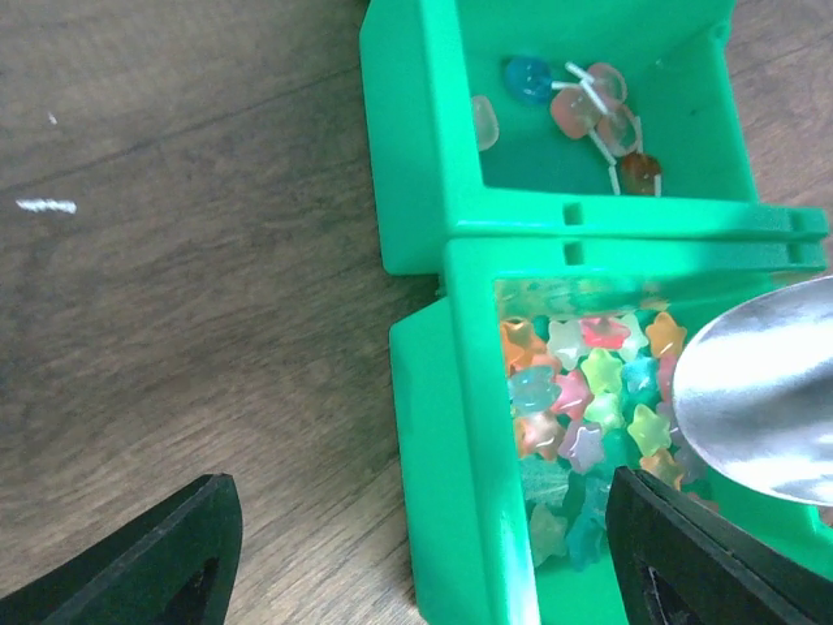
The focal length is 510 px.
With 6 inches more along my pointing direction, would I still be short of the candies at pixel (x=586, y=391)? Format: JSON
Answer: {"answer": false}
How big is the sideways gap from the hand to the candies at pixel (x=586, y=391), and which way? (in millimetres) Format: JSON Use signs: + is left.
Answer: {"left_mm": -68}
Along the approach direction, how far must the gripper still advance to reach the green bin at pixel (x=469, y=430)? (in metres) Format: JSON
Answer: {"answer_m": 0.019}
